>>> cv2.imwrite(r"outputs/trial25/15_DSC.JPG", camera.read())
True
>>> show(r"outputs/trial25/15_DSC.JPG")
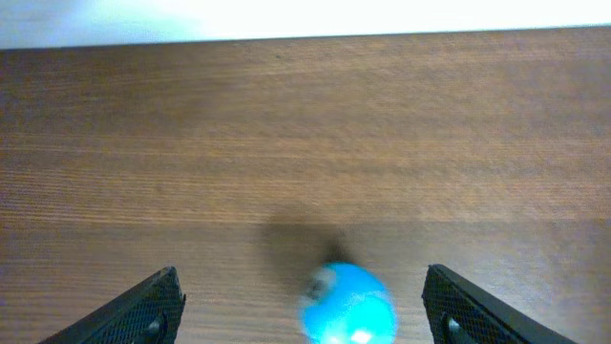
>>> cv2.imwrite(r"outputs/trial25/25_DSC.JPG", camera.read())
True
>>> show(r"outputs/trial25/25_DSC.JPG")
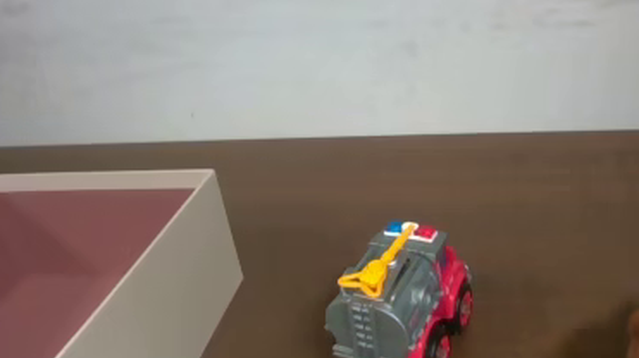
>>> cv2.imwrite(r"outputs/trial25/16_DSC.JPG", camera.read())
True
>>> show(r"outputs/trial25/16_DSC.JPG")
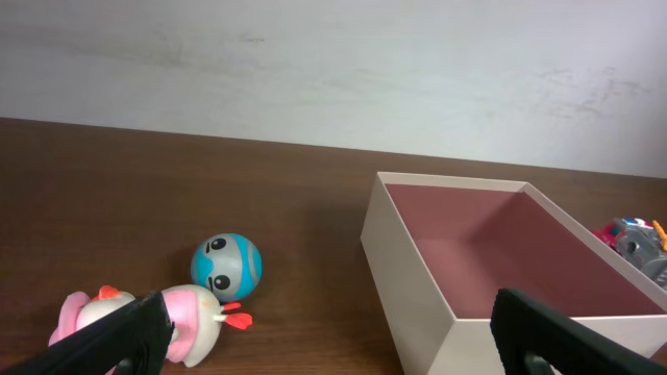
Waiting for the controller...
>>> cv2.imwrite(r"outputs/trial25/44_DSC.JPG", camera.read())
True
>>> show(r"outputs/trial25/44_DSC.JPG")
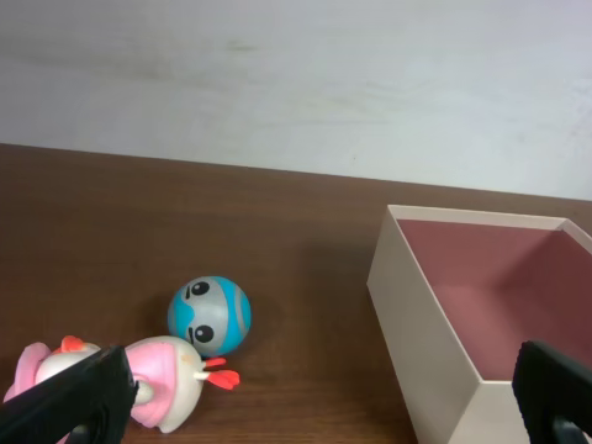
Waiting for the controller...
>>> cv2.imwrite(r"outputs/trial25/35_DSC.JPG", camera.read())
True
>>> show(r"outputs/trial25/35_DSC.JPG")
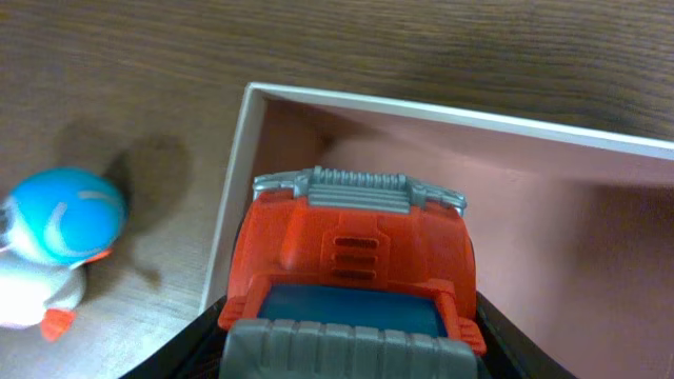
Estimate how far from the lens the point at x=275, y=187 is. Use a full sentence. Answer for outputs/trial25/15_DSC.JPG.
The distance from the camera to the point at x=275, y=187 is 242 mm.
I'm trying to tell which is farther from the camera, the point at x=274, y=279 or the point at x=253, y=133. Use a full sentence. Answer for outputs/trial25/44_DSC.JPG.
Given the point at x=274, y=279 and the point at x=253, y=133, the farther one from the lens is the point at x=253, y=133.
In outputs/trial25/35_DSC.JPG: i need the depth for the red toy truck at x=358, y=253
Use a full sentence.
The estimated depth of the red toy truck at x=358, y=253 from the camera is 75 mm.
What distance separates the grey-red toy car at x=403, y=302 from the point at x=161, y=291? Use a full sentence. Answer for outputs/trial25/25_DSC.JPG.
Between the grey-red toy car at x=403, y=302 and the point at x=161, y=291, the distance is 135 mm.
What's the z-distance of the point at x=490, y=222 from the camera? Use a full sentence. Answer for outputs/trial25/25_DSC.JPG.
Seen from the camera, the point at x=490, y=222 lies at a depth of 445 mm.
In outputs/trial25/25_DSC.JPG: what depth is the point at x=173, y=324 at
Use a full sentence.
The point at x=173, y=324 appears at a camera distance of 326 mm.
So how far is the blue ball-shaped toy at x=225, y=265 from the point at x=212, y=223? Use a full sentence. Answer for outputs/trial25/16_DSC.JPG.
The real-world distance between the blue ball-shaped toy at x=225, y=265 and the point at x=212, y=223 is approximately 136 mm.
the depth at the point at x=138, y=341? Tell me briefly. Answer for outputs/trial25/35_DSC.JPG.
The depth of the point at x=138, y=341 is 234 mm.
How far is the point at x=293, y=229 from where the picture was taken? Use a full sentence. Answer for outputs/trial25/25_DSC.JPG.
The camera is separated from the point at x=293, y=229 by 481 mm.
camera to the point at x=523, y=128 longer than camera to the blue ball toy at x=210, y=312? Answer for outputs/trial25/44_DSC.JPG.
Yep.
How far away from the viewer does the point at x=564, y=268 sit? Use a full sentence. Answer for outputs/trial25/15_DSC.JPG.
Judging by eye, the point at x=564, y=268 is 223 mm from the camera.
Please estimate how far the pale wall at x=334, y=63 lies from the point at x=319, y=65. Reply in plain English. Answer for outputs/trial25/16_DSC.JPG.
Straight-line distance, the pale wall at x=334, y=63 to the point at x=319, y=65: 25 mm.
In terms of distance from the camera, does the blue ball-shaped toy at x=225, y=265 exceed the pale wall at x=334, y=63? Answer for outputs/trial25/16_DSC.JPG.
Nope.
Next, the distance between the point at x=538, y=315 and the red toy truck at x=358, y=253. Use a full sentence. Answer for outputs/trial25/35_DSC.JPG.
The straight-line distance between the point at x=538, y=315 and the red toy truck at x=358, y=253 is 147 mm.
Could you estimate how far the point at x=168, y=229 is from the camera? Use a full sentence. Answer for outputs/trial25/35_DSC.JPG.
Seen from the camera, the point at x=168, y=229 lies at a depth of 232 mm.
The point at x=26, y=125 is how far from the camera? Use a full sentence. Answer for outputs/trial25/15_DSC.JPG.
The point at x=26, y=125 appears at a camera distance of 260 mm.
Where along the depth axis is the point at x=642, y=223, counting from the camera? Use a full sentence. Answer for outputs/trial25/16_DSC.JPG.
The distance between the lens and the point at x=642, y=223 is 401 mm.
